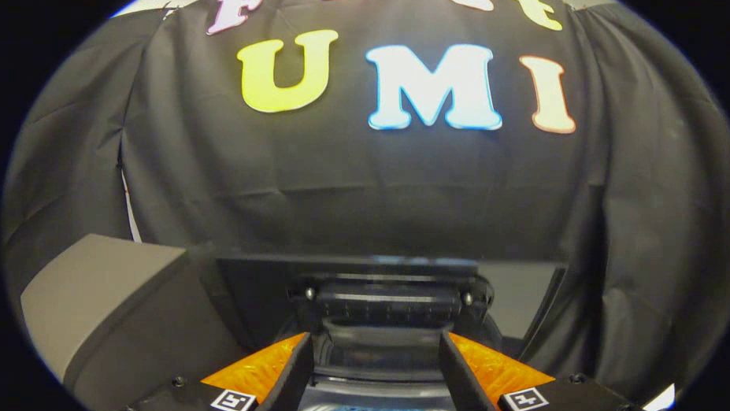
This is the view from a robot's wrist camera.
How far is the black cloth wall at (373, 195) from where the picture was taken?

About 28.6 in.

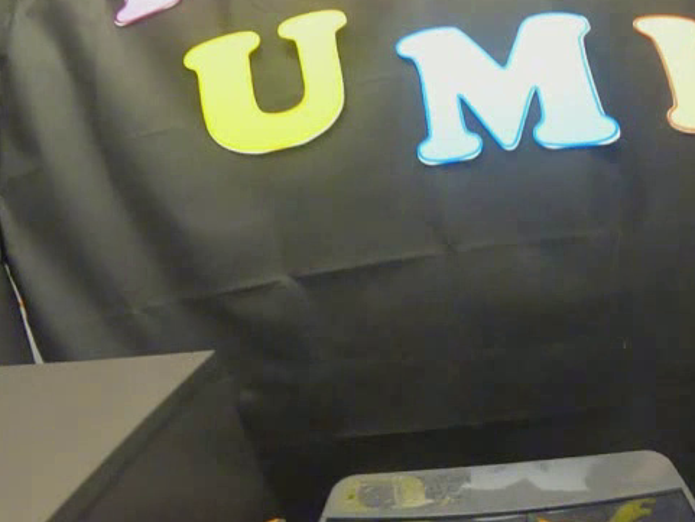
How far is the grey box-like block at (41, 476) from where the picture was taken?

About 8.2 in.

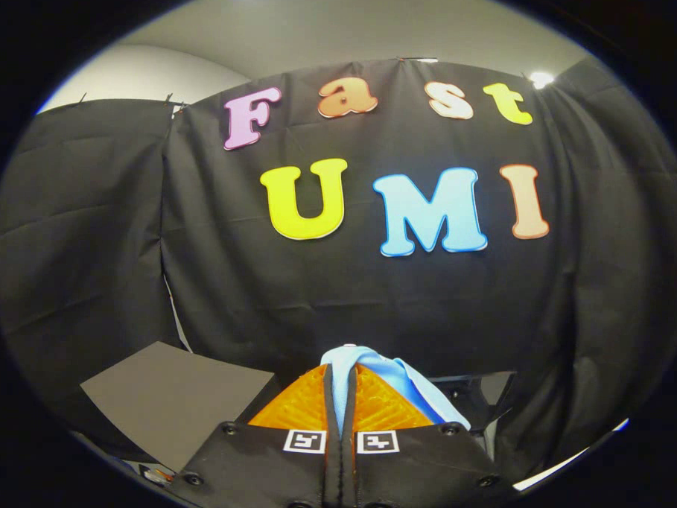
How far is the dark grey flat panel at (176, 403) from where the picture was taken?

About 9.7 in.

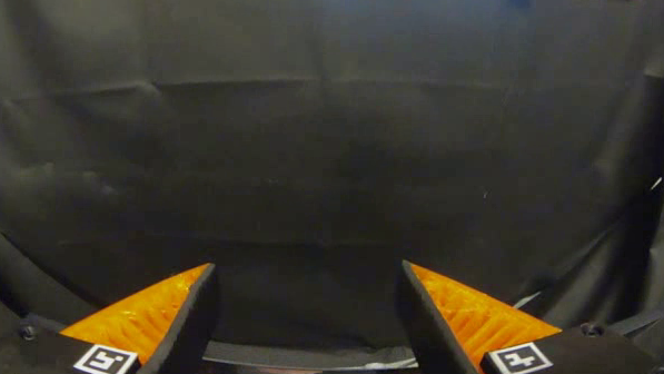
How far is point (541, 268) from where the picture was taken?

About 32.8 in.

